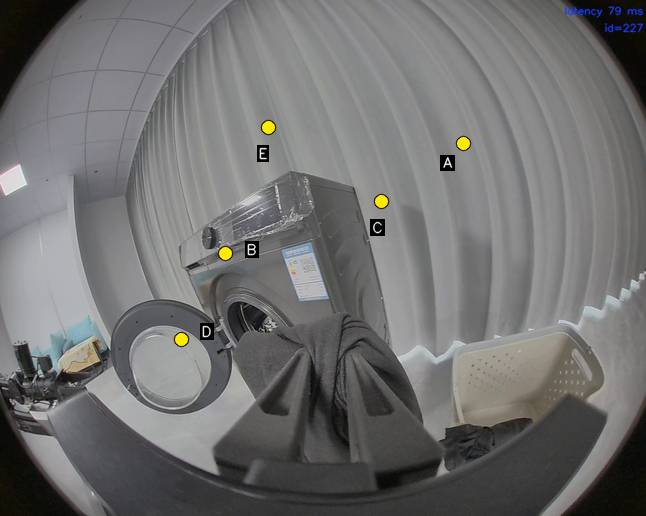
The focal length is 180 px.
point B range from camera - 408 millimetres
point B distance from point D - 362 millimetres
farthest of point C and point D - point C
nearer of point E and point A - point A
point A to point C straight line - 367 millimetres
